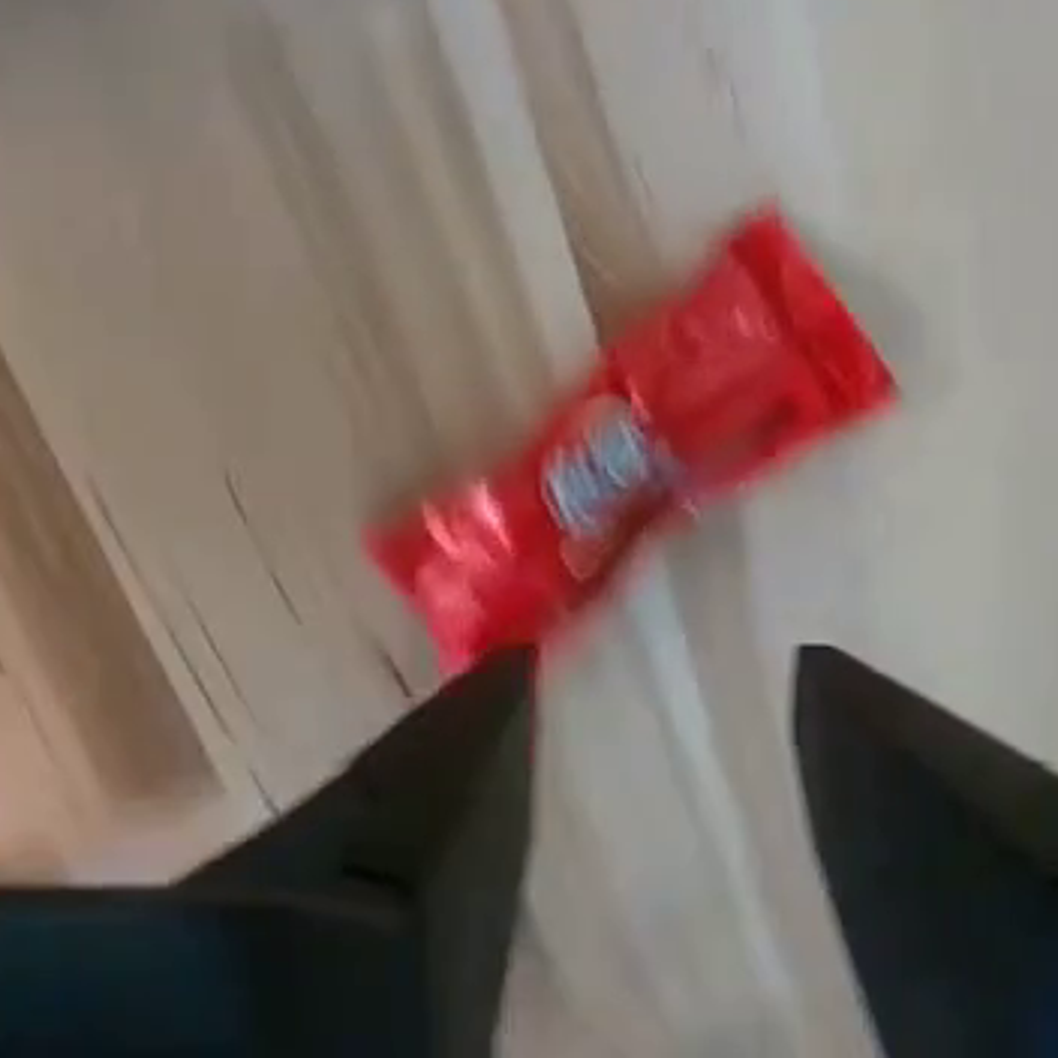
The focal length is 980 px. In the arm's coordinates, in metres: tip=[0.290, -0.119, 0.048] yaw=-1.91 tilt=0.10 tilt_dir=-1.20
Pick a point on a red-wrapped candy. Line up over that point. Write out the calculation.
Red-wrapped candy: at (629, 470)
Spot straight below the gripper: (626, 548)
Offset right in the picture ≈ 0.000 m
Offset up in the picture ≈ 0.014 m
Picture right, in the arm's axes = (cos(yaw), sin(yaw)) = (cos(-1.91), sin(-1.91)) = (-0.333, -0.943)
Picture up, in the arm's axes = (-sin(yaw), cos(yaw)) = (0.943, -0.333)
Move = offset right × picture right + offset up × picture up = 0.000 × (-0.333, -0.943) + 0.014 × (0.943, -0.333) = (0.013, -0.005) m
Target = tip + move = (0.290, -0.119) + (0.013, -0.005) = (0.303, -0.124) m
Length of the move = √(0.013² + (-0.005)²) = 0.014 m
Lined up to begin with (within 0.02 m)? 0.014 < 0.02, so yes
